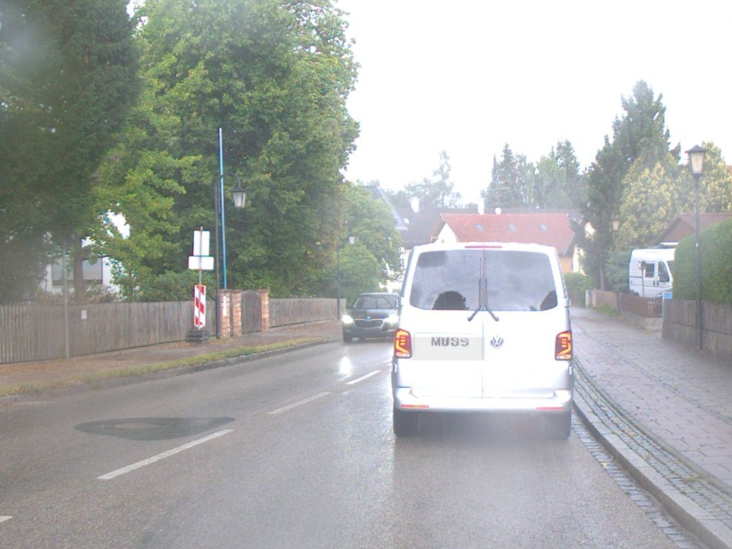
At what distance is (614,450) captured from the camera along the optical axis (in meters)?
9.94

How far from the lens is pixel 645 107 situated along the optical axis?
52589 millimetres

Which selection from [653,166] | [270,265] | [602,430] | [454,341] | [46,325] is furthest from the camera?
[653,166]

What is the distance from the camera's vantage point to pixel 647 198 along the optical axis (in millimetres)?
49074

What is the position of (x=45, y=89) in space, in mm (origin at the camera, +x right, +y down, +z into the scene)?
(-5409, -2988, 17944)

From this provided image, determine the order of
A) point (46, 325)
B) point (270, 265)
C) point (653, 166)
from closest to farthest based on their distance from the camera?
point (46, 325) → point (270, 265) → point (653, 166)

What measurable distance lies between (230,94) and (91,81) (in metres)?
19.7

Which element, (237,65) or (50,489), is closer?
(50,489)

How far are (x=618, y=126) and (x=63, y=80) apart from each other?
132 ft

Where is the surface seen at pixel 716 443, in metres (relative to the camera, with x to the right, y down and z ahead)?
(3.20, 1.47, 9.41)

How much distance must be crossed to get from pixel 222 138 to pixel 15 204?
1582cm

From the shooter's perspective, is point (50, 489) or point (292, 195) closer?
point (50, 489)

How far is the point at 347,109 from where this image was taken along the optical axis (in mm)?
48352

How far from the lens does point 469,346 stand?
10130 mm

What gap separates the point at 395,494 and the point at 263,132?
3071 cm

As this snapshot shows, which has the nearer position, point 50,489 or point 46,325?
point 50,489

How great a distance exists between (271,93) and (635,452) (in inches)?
1131

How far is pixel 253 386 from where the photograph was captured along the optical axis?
54.2 ft

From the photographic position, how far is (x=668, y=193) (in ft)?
158

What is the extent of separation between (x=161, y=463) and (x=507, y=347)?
134 inches

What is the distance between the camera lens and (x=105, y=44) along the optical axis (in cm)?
1836

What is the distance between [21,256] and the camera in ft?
62.7

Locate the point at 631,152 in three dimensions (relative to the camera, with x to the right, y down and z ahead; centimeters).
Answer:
(1353, -591, 5293)
